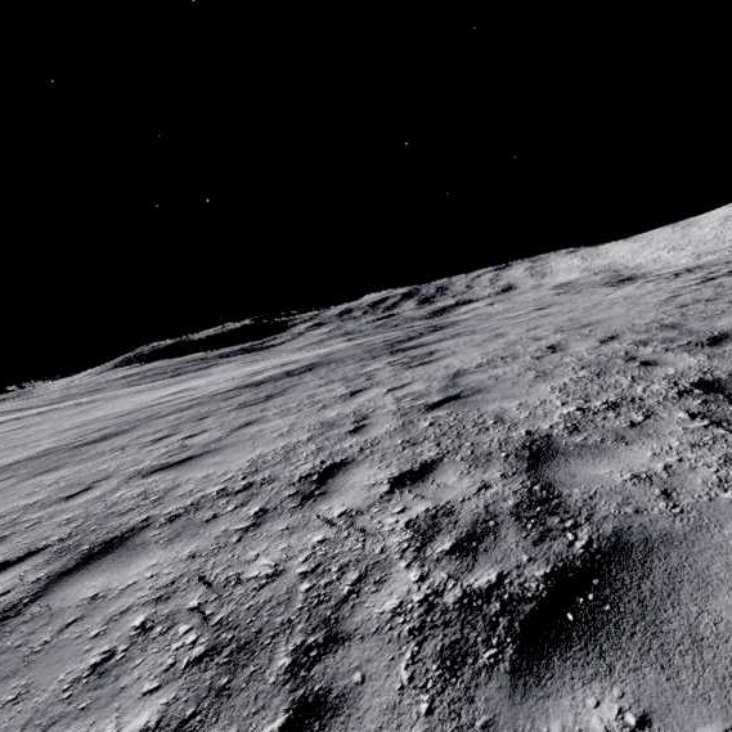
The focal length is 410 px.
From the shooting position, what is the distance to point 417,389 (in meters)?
7.40

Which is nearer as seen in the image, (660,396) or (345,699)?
(345,699)

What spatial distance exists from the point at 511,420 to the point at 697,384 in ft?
6.66

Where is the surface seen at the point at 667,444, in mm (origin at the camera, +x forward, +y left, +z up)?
(3261, -2462, -644)

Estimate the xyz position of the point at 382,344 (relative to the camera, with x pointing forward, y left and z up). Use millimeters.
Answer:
(19308, -831, 1010)

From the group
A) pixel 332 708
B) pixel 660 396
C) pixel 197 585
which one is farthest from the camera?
pixel 660 396

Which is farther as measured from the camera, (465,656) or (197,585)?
(197,585)

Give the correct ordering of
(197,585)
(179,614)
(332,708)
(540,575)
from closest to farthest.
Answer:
(332,708) < (540,575) < (179,614) < (197,585)

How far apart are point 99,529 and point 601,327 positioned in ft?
32.0

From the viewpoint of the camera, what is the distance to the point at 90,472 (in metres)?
7.25

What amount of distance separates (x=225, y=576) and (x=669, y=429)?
3.82 m

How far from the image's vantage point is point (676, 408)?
388 centimetres

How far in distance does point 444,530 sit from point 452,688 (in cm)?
116

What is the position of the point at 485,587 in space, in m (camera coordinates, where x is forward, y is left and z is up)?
(2.27, -0.66, -1.22)

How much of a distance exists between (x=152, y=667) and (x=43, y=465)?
354 inches

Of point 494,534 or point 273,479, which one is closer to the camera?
point 494,534

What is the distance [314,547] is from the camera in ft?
10.2

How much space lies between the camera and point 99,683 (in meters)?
2.34

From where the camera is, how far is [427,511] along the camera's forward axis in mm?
3200

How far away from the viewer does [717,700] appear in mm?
1461

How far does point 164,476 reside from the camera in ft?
19.3

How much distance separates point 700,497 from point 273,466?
4191mm

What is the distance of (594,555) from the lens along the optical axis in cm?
229
